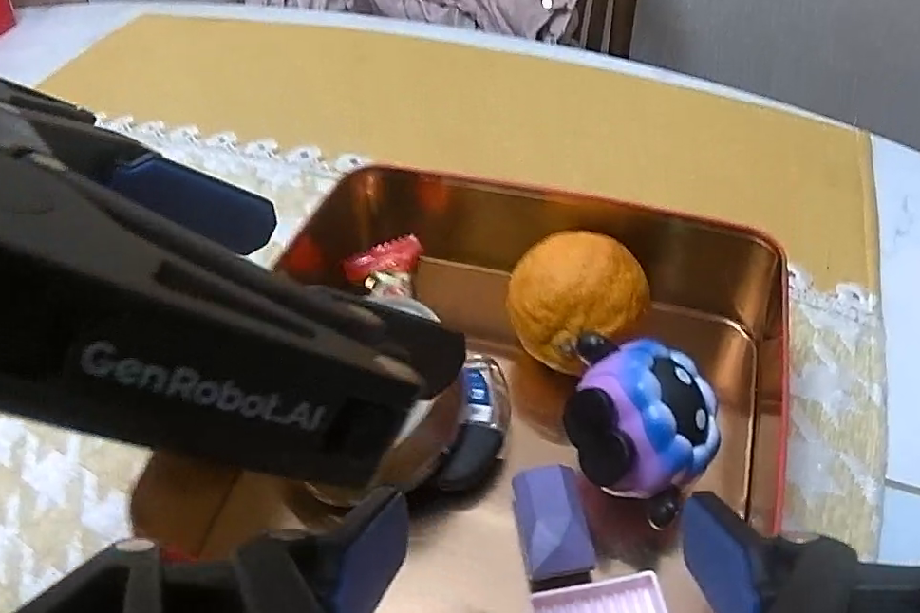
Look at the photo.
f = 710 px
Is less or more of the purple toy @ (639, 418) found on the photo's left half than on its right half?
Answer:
less
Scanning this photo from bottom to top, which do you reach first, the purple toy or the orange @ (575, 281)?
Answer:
the purple toy
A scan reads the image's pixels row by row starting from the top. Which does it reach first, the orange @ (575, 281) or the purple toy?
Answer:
the orange
